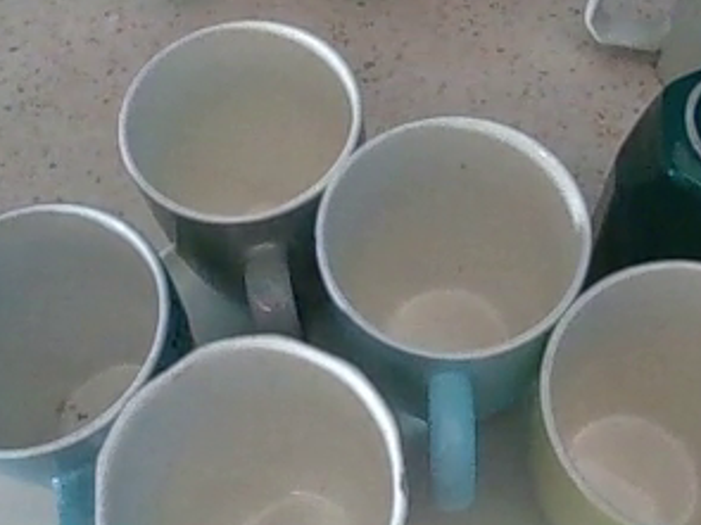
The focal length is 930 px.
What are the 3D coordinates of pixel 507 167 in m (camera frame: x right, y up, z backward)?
(0.050, 0.030, -0.299)

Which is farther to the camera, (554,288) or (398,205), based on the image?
(398,205)

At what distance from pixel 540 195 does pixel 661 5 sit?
20.8cm

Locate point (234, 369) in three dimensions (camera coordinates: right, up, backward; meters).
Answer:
(-0.033, -0.030, -0.263)

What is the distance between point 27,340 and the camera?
0.326 meters

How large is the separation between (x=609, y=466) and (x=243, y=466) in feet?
0.449

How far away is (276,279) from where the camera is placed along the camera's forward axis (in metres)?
0.292

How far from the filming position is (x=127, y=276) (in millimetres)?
309

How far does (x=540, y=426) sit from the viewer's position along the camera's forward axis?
25.1cm

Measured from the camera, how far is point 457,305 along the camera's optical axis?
368 mm

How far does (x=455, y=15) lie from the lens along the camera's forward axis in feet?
1.501

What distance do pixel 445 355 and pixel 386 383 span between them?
0.111 feet

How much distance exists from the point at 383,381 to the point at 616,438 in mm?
109

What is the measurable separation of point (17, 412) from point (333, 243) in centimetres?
13.4

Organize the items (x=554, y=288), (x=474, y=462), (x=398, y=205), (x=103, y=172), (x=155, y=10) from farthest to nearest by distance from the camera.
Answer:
(x=155, y=10)
(x=103, y=172)
(x=398, y=205)
(x=554, y=288)
(x=474, y=462)

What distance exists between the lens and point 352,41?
0.455 m

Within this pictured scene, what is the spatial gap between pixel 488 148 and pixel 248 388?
0.107 metres

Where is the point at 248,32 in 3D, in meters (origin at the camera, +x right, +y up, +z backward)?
(-0.035, 0.080, -0.326)

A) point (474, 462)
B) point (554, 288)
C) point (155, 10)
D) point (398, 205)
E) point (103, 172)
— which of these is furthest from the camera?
point (155, 10)

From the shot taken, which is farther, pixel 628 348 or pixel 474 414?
pixel 628 348

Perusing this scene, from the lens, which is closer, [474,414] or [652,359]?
[474,414]

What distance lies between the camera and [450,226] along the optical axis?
1.089 ft

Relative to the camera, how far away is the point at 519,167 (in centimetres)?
29.5
